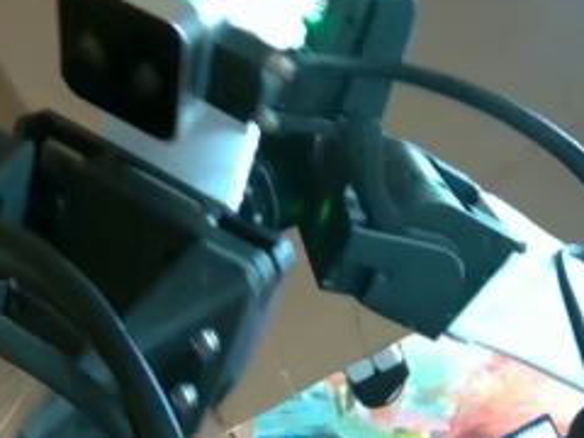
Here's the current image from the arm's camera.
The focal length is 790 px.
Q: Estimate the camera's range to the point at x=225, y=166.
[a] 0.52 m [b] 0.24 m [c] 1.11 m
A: [b]
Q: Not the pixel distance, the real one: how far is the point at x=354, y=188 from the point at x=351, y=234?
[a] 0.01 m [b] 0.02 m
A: [b]
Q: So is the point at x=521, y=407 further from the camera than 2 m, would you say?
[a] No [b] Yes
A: [b]
